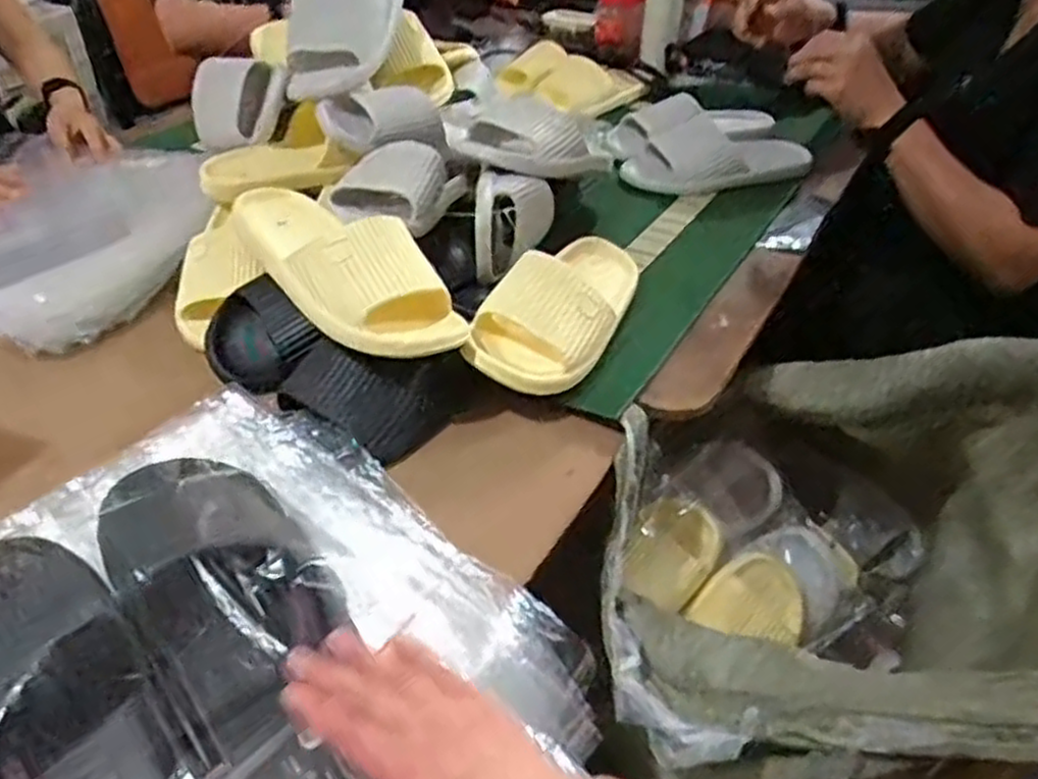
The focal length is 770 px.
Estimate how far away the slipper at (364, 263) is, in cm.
67.7
